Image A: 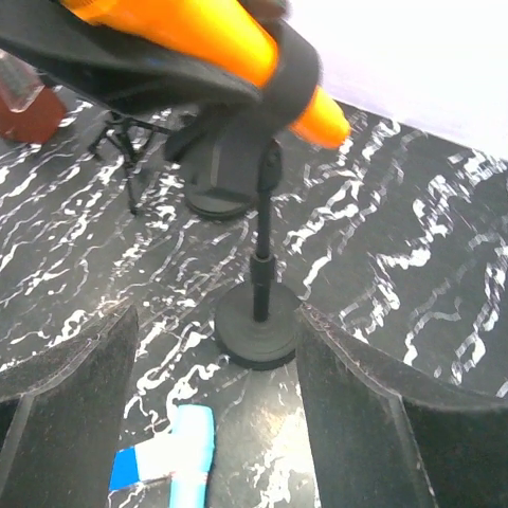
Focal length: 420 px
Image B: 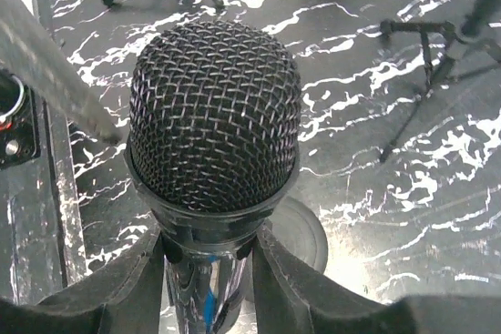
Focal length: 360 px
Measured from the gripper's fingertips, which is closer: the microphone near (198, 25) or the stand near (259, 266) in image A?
the microphone
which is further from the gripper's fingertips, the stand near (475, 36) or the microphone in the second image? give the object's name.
the stand
